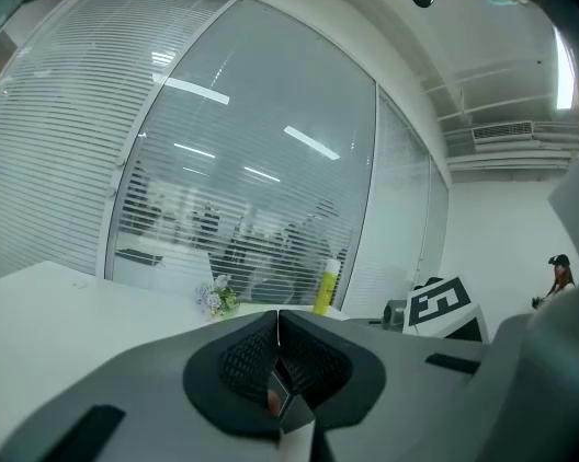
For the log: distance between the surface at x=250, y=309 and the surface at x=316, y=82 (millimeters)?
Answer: 1088
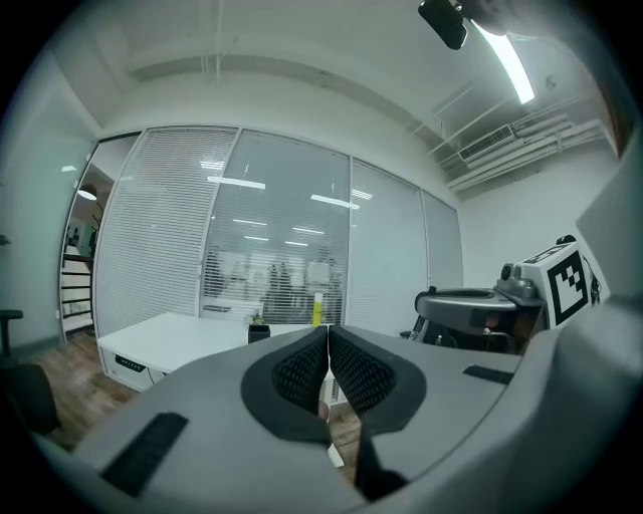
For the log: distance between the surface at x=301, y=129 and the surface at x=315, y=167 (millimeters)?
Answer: 469
